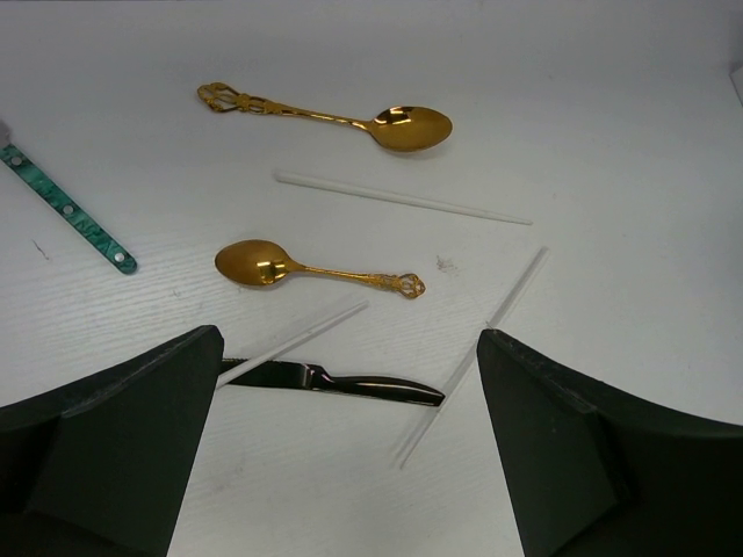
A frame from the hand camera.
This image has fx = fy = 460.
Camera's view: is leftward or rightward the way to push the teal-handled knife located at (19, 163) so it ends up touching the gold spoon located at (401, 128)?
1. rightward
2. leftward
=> 1
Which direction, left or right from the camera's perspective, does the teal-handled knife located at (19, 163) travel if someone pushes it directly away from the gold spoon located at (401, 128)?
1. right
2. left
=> 2
